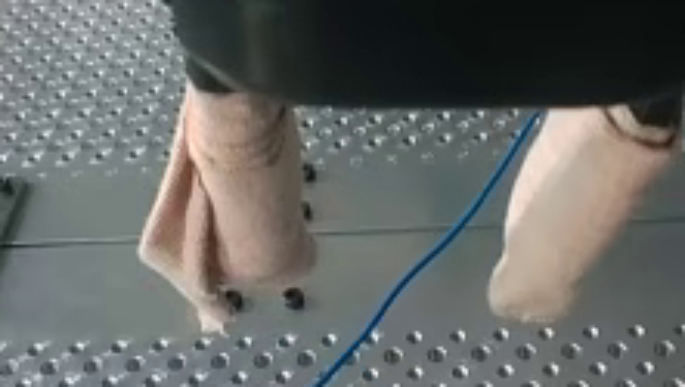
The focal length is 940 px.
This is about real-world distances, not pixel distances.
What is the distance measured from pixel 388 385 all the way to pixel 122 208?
18.9 centimetres

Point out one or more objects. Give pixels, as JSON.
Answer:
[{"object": "thin blue cable", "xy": [342, 360]}]

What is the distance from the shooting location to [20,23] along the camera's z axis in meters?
0.66

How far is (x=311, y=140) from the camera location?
0.54 meters

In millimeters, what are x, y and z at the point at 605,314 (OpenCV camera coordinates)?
(121, 56, 432)

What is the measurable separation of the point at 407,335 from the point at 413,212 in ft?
0.26

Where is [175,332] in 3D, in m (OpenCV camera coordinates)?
(-0.080, 0.066, 0.450)

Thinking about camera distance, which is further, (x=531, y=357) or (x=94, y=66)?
(x=94, y=66)

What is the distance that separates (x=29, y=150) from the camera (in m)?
0.56

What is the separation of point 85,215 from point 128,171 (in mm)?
38

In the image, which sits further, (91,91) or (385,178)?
(91,91)

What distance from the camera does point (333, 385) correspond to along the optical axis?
419 mm

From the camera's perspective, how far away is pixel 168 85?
595mm

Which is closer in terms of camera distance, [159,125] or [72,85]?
[159,125]

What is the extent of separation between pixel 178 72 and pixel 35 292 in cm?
18.7

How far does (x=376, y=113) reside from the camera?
1.815 feet

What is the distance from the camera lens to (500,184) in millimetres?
500

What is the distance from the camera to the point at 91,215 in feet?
1.69
